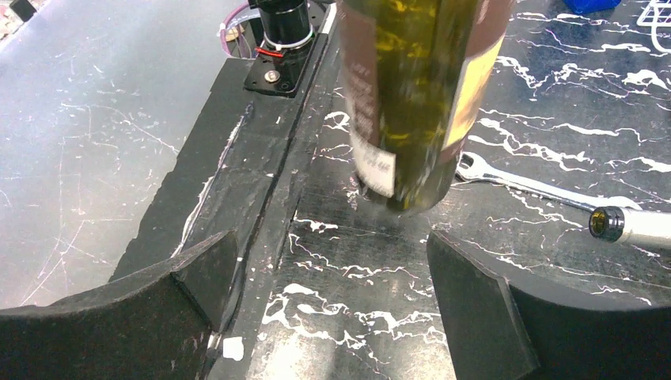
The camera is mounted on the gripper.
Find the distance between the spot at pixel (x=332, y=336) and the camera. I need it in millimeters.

286mm.

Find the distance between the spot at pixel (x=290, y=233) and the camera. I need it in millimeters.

334mm.

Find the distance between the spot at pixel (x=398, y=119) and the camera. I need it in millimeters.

182mm.

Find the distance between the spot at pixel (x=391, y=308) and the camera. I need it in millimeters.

293mm.

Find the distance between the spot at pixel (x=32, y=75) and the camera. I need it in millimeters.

487mm.

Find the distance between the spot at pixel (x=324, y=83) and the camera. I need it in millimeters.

435mm.

